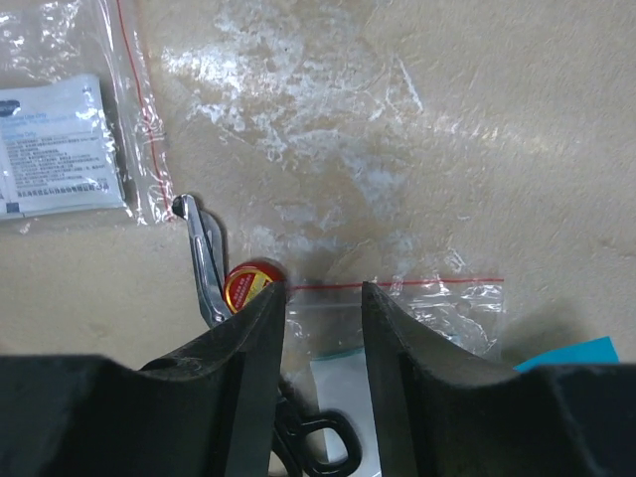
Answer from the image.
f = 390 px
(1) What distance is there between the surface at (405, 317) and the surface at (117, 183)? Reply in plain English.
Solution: Straight-line distance, the surface at (405, 317) to the surface at (117, 183): 0.127 m.
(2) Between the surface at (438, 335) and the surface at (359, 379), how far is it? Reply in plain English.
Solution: Measured in 3D, the distance from the surface at (359, 379) to the surface at (438, 335) is 0.084 m.
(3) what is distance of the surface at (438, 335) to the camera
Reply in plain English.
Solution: The surface at (438, 335) sits 0.093 m from the camera.
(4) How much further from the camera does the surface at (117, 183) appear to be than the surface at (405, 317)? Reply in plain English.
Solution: Relative to the camera, the surface at (117, 183) is deeper than the surface at (405, 317) by 0.053 m.
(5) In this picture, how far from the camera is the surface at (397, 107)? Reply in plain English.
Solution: The depth at the surface at (397, 107) is 0.148 m.
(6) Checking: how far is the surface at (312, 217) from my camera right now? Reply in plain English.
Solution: As far as I can tell, the surface at (312, 217) is 0.161 m from the camera.
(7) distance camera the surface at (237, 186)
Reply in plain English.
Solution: The distance from the camera to the surface at (237, 186) is 0.161 m.
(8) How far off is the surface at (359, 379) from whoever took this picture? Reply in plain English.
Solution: In this image, the depth of the surface at (359, 379) is roughly 0.167 m.
